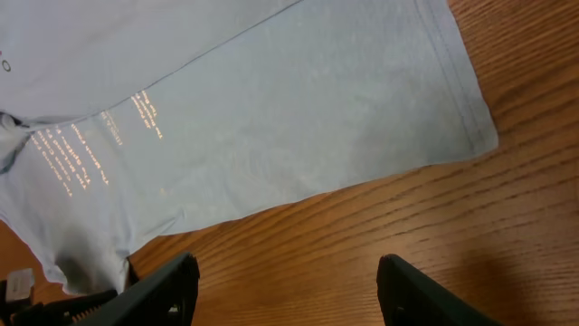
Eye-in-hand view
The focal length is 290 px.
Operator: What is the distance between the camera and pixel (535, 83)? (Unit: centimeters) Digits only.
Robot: 16.4
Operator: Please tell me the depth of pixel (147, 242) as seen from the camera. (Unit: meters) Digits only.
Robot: 0.361
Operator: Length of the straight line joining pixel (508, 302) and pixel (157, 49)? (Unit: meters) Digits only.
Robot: 0.344
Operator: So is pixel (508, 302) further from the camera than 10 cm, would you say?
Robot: yes
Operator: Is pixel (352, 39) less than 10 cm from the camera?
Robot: no
